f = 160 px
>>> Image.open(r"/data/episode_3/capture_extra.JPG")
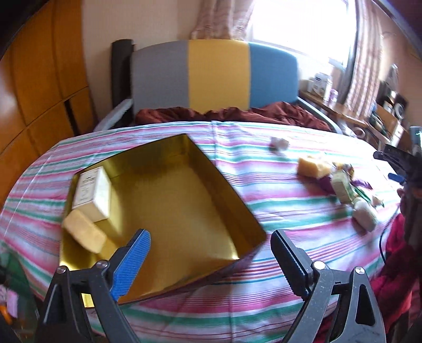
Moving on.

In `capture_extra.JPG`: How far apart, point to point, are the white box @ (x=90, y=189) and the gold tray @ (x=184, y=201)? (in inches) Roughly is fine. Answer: 7 inches
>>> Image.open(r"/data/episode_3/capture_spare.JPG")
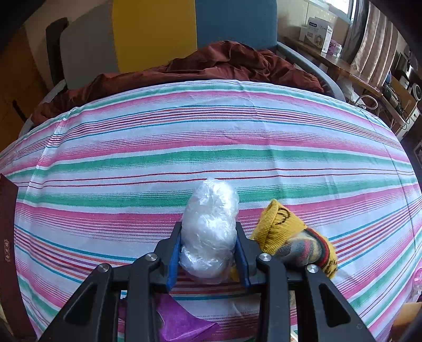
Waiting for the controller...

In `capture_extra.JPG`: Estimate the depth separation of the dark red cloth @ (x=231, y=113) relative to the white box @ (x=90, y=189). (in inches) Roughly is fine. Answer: 11 inches
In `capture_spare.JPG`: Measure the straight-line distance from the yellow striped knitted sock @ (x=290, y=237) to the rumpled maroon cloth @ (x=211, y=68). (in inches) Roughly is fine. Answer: 13 inches
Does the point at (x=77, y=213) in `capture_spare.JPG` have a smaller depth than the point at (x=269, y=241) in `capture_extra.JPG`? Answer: yep
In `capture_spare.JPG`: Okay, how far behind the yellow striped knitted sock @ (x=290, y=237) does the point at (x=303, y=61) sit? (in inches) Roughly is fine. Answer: 12 inches
